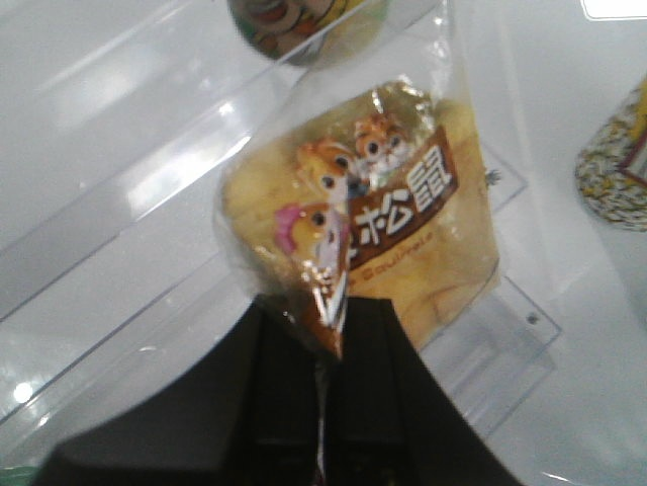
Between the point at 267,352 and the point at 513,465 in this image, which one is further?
the point at 513,465

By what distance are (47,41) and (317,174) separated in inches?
17.88

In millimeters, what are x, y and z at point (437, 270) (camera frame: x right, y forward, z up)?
(31, 138, -14)

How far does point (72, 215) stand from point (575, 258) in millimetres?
390

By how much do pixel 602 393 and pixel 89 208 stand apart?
1.311ft

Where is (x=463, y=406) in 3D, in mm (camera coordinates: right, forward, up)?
(95, 340, -126)

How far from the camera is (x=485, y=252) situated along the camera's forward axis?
0.15m

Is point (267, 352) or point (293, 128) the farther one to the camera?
point (293, 128)

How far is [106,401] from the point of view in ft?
1.12

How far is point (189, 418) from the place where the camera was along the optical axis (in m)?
0.07

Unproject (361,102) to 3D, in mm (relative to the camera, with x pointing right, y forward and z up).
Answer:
(9, 121, 29)

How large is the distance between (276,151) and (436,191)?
45mm

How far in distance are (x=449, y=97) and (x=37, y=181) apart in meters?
0.38

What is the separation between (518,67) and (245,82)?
243 mm

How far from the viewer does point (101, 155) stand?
1.351 feet

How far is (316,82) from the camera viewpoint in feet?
0.44

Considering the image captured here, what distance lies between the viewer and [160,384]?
34.5 centimetres

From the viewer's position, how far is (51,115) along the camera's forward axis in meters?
0.42

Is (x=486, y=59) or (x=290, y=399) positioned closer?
(x=290, y=399)

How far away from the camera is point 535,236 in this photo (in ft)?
1.26

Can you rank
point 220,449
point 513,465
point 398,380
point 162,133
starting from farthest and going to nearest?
point 162,133 > point 513,465 > point 398,380 > point 220,449

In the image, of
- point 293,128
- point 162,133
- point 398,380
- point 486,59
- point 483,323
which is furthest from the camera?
point 486,59

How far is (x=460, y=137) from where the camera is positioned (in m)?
0.13
